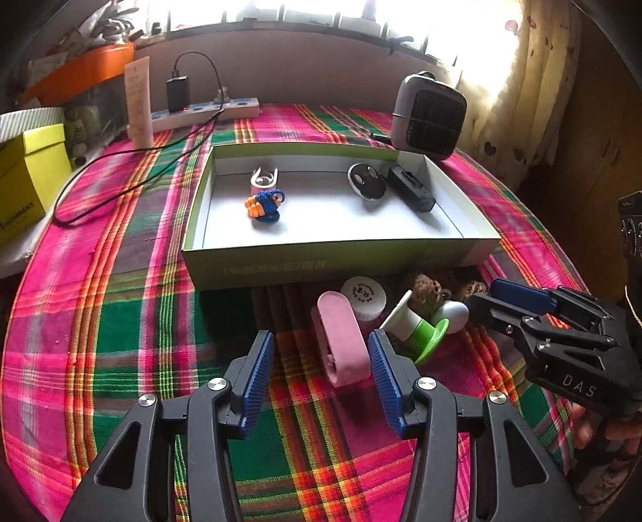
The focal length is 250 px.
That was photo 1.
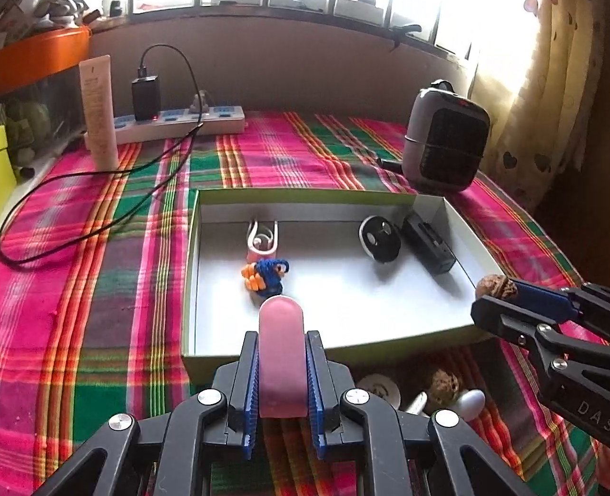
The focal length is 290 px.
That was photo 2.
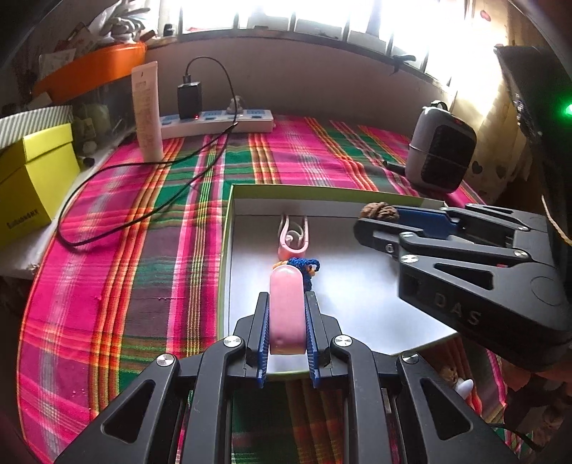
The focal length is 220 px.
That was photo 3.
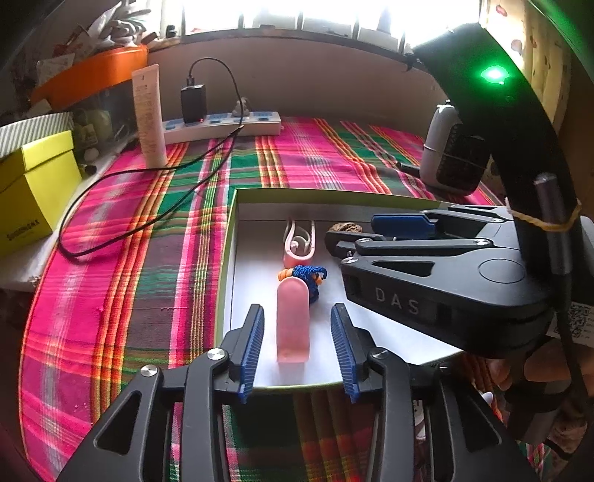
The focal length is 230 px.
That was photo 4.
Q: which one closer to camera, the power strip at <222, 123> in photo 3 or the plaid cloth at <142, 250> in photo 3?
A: The plaid cloth
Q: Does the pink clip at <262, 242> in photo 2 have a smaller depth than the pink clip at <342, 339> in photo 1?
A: No
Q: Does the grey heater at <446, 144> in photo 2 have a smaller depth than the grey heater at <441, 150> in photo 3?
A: No
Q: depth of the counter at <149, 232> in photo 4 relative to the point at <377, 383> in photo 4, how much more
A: 11.7 cm
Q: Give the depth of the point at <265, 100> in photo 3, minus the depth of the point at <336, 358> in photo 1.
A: 35.5 cm
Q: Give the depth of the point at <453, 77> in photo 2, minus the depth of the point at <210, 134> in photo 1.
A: 31.2 cm
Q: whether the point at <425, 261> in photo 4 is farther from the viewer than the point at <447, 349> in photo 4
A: No
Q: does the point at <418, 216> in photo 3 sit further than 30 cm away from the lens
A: No
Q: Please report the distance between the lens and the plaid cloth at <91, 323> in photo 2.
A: 15.4 cm
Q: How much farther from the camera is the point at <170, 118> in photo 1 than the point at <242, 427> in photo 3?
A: 21.7 cm
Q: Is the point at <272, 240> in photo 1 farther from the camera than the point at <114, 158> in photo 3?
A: No
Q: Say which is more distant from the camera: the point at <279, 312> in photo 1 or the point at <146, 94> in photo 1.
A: The point at <146, 94> in photo 1
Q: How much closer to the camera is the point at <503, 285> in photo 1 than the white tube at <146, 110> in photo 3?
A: 4.7 cm
